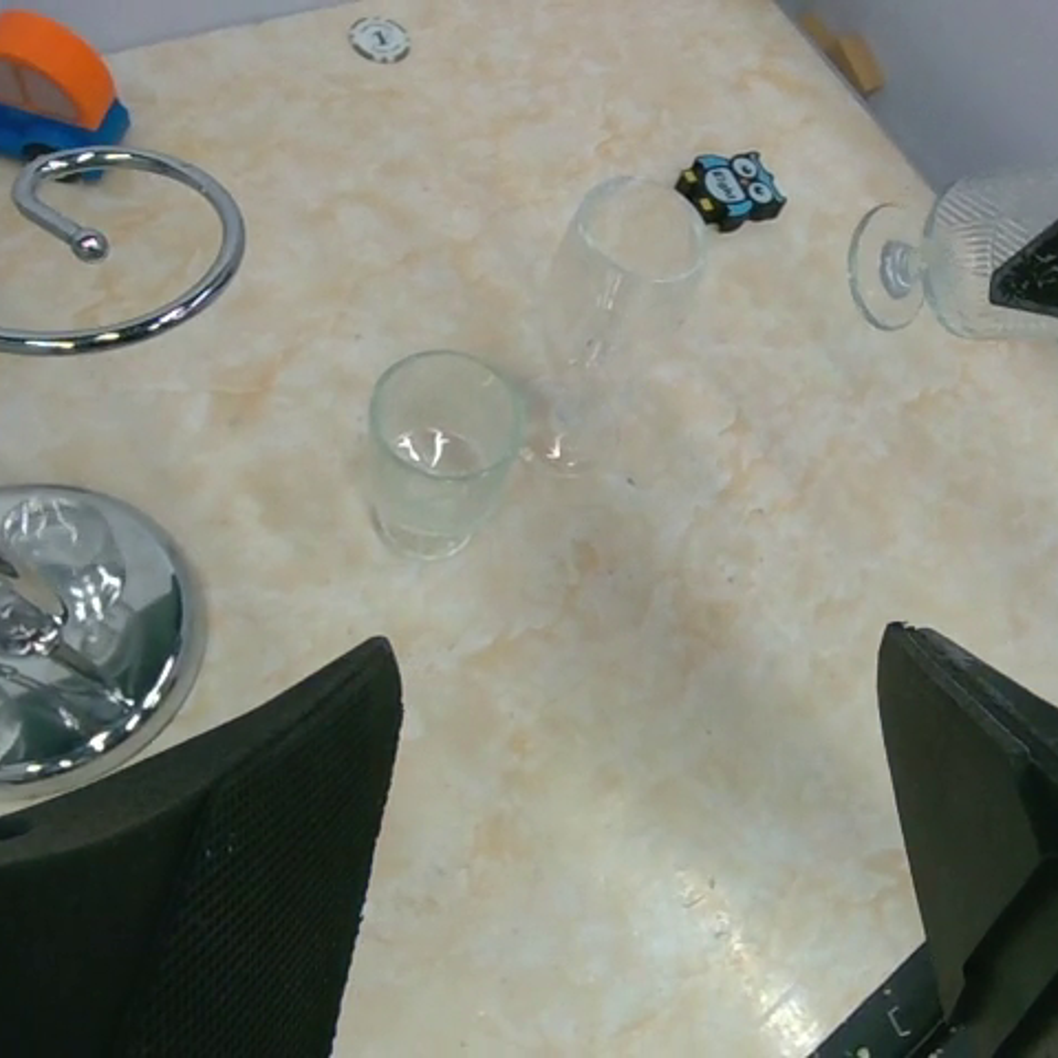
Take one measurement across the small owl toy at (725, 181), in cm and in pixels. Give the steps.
Actual span: about 6.2 cm
Edges: (702, 154), (759, 221)
Span in the image = sqrt((759 - 702)^2 + (221 - 154)^2) = 88 px
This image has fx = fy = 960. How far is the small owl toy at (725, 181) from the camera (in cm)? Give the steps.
Distance = focal length * actual span / span in the image = 960 * 6.2 / 88 = 67.6 cm
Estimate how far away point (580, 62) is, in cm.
70.0
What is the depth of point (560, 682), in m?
0.510
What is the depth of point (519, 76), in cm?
67.7
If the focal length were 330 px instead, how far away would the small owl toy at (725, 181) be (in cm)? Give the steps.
Distance = focal length * actual span / span in the image = 330 * 6.2 / 88 = 23.2 cm
